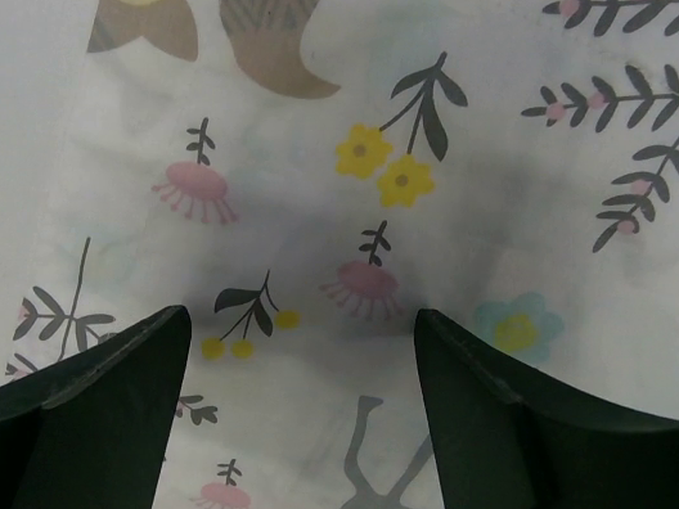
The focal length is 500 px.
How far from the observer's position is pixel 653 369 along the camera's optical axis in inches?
5.91

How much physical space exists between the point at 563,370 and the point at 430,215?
0.208 ft

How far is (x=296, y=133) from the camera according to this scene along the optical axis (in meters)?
0.136

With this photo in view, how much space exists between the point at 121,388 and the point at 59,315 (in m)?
0.075

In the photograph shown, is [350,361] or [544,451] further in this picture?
[350,361]

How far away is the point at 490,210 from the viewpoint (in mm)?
139

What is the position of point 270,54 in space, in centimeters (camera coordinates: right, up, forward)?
(-1.8, 5.2, 13.0)

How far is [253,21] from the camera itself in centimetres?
12.8

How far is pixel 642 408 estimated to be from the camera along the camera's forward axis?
0.154m

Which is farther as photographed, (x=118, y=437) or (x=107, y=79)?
(x=107, y=79)

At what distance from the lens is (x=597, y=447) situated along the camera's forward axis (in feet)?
0.177

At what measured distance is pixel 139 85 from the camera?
0.135 meters

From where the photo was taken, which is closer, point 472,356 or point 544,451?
point 544,451

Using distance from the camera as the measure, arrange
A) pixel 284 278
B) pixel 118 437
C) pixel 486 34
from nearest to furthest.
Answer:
pixel 118 437 → pixel 486 34 → pixel 284 278

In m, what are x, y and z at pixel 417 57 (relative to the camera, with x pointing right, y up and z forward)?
(0.020, 0.050, 0.128)

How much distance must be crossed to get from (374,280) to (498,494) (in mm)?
73

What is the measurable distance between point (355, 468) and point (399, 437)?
2.0 cm

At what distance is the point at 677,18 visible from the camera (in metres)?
0.122

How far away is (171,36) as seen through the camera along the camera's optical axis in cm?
13.0

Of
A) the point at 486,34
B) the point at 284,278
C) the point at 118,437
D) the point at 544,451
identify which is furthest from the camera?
the point at 284,278

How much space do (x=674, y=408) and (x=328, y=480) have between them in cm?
11.1

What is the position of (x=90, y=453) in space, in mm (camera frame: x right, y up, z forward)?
(-44, -35, 87)
